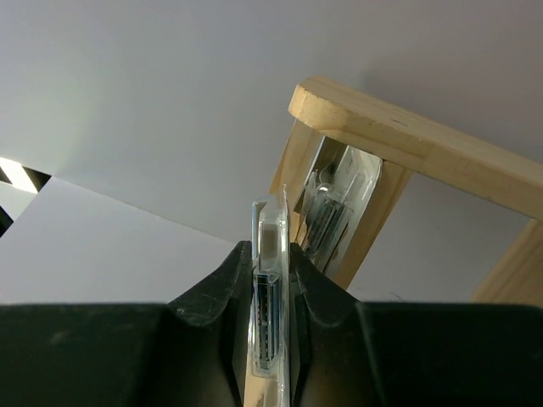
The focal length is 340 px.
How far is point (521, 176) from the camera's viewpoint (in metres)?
0.15

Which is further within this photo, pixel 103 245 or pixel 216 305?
pixel 103 245

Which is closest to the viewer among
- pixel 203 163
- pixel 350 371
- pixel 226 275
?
pixel 350 371

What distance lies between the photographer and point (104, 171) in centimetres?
63.1

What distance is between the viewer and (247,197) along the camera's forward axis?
1.876 feet

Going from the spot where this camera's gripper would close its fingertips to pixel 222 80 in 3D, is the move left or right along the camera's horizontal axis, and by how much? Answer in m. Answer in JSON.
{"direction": "left", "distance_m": 0.054}

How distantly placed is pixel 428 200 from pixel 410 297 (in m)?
0.30

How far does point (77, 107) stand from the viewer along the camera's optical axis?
512 millimetres

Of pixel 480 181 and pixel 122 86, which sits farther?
pixel 122 86

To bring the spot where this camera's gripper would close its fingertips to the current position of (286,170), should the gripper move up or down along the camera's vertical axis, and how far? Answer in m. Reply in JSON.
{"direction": "up", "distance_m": 0.054}

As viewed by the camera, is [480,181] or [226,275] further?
[480,181]

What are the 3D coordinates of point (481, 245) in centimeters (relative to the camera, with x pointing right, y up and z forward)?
(31.3, -6.4, 48.9)

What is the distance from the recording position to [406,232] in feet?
1.72

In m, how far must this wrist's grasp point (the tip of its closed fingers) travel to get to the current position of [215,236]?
0.57

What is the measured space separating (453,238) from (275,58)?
37.2cm

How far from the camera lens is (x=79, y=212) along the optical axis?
67.6 centimetres

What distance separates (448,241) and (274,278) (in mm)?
474

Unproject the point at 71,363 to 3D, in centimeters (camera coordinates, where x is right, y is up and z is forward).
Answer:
(-1.8, -1.5, 3.0)

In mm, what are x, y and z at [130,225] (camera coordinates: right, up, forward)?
(-286, -47, 682)

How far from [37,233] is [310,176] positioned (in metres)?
0.61

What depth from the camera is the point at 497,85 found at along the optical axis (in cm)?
31.0

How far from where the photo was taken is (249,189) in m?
0.55

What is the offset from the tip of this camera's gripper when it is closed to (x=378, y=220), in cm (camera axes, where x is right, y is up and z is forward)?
(5.7, 1.0, 1.7)

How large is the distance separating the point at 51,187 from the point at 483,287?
2.554ft

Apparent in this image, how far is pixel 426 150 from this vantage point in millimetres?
150

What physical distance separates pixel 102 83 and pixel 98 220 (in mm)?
316

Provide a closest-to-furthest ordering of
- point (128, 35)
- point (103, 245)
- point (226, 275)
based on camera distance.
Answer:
point (226, 275) → point (128, 35) → point (103, 245)
